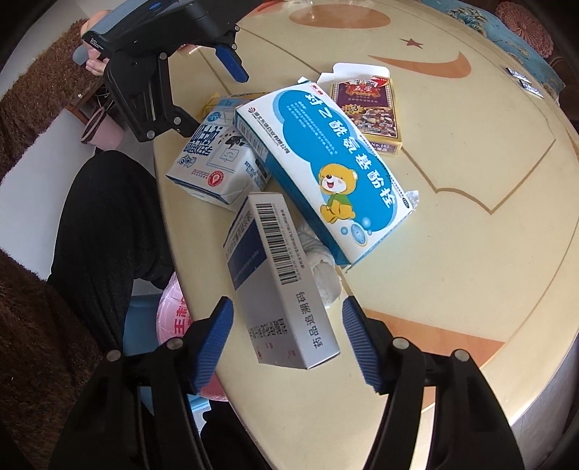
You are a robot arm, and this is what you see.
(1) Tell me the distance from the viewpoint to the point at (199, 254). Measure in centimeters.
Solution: 17.0
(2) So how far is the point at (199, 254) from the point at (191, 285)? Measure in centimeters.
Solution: 2.6
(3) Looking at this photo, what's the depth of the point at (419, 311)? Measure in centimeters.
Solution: 12.4
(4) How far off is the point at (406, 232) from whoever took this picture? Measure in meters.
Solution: 0.138
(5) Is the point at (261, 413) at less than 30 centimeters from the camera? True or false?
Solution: true
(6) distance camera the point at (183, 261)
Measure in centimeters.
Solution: 17.3
